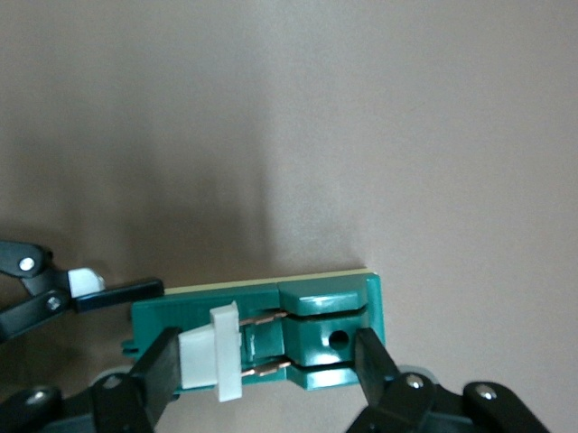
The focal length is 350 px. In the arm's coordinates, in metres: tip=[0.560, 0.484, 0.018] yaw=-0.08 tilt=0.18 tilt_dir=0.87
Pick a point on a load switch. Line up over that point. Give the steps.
Load switch: pixel (325, 338)
Where the gripper would land: (268, 344)
Gap right in the picture ≈ 0.024 m
Gap up in the picture ≈ 0.007 m
Picture right, in the arm's axes = (cos(yaw), sin(yaw)) = (cos(-0.08), sin(-0.08)) = (0.997, -0.080)
Picture up, in the arm's axes = (-sin(yaw), cos(yaw)) = (0.080, 0.997)
Move = gap right * picture right + gap up * picture up = 0.024 * (0.997, -0.080) + 0.007 * (0.080, 0.997) = (0.024, 0.005) m
New position = tip + move = (0.560, 0.484) + (0.024, 0.005) = (0.584, 0.489) m
Distance to move = sqrt(0.024^2 + 0.005^2) = 0.025 m
Lined up before moving (within 0.02 m)? 0.025 >= 0.02, so no
